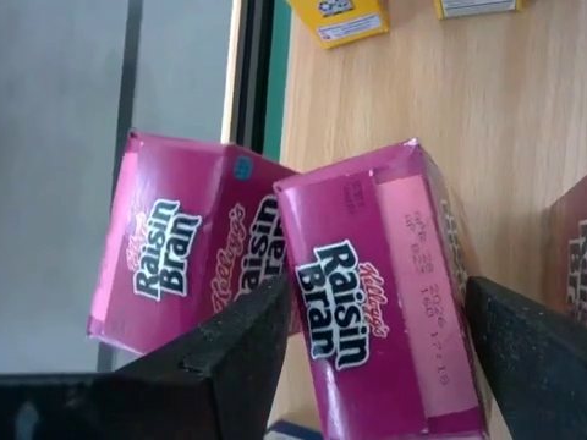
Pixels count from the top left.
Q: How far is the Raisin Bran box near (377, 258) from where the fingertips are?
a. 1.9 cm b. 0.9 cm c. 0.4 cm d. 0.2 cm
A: a
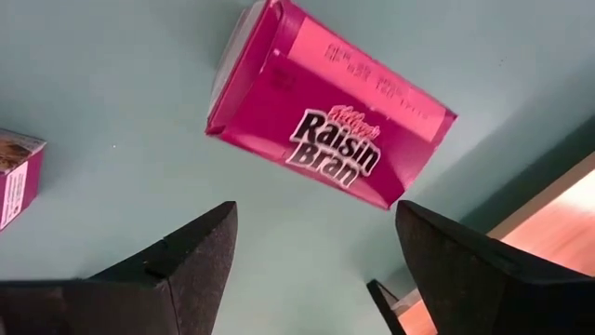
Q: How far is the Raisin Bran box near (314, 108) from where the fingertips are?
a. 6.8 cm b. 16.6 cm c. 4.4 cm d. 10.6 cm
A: c
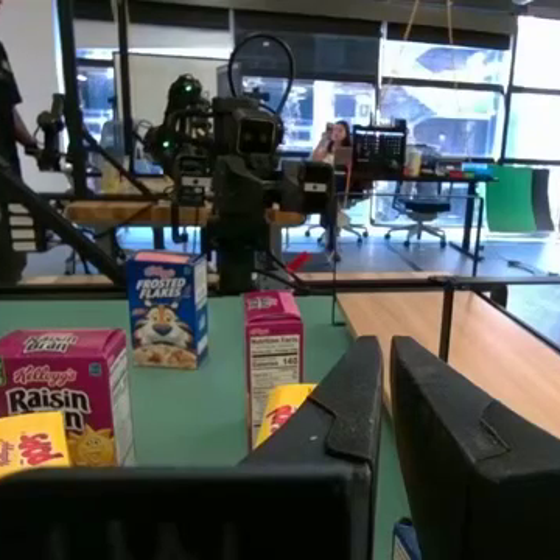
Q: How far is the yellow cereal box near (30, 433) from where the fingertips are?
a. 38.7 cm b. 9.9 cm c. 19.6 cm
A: c
